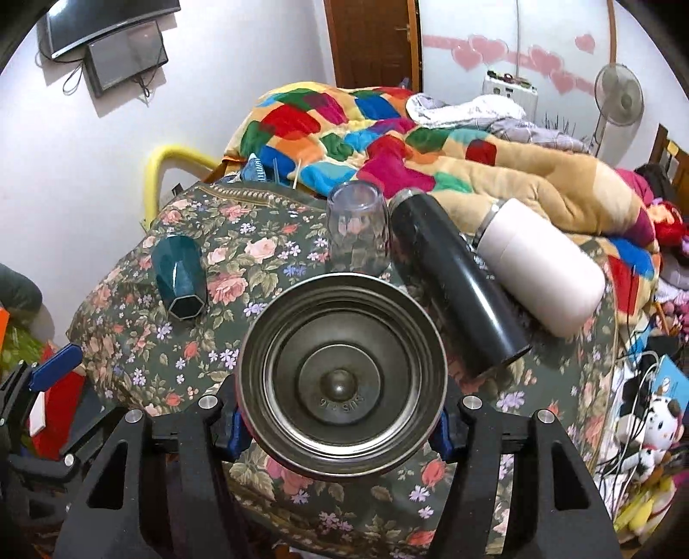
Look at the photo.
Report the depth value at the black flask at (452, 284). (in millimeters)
roughly 207 mm
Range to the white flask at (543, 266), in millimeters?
roughly 182 mm
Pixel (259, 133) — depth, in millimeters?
roughly 657 mm
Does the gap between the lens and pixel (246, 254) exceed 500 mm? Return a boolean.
false
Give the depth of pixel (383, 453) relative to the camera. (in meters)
roughly 0.068 m
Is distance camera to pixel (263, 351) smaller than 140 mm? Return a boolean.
true
